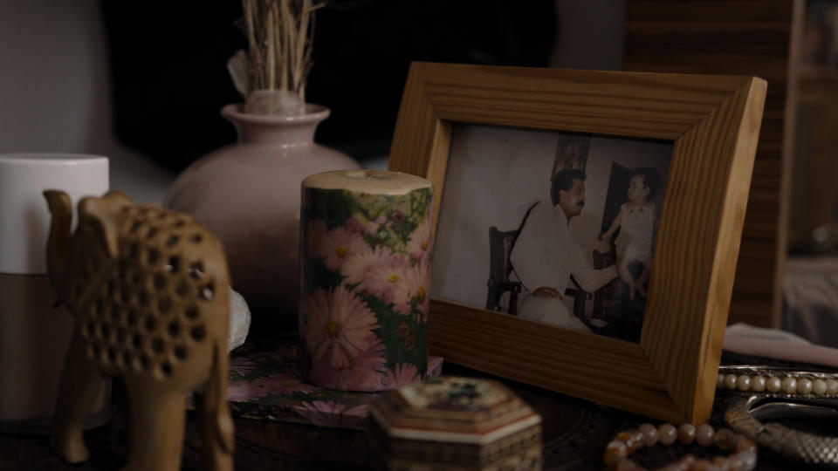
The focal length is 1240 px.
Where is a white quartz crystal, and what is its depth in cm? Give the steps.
Location: (237, 321)
Edge pixels: (236, 348), (238, 294)
Apparent span = √((238 - 236)² + (348 - 294)²) = 54 px
Physical span ≈ 3.1 cm
Distance from the camera = focal length × physical span / apparent span = 1240 × 3.1 / 54 = 71.2 cm
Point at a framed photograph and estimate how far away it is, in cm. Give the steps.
Location: (583, 225)
Edge pixels: (426, 63), (714, 387)
Apparent span = √((714 - 426)² + (387 - 63)²) = 433 px
Physical span ≈ 24.2 cm
Distance from the camera = focal length × physical span / apparent span = 1240 × 24.2 / 433 = 69.3 cm
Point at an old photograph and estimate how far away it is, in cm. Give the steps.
Location: (551, 225)
Edge pixels: (441, 209), (654, 241)
Apparent span = √((654 - 441)² + (241 - 209)²) = 215 px
Physical span ≈ 12.3 cm
Distance from the camera = focal length × physical span / apparent span = 1240 × 12.3 / 215 = 70.9 cm
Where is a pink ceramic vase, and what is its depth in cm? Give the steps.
Location: (258, 203)
Edge pixels: (255, 325), (264, 116)
Apparent span = √((264 - 255)² + (325 - 116)²) = 209 px
Physical span ≈ 13.2 cm
Distance from the camera = focal length × physical span / apparent span = 1240 × 13.2 / 209 = 78.3 cm
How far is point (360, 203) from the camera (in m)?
0.66
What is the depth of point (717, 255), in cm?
63.6
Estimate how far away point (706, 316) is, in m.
0.64
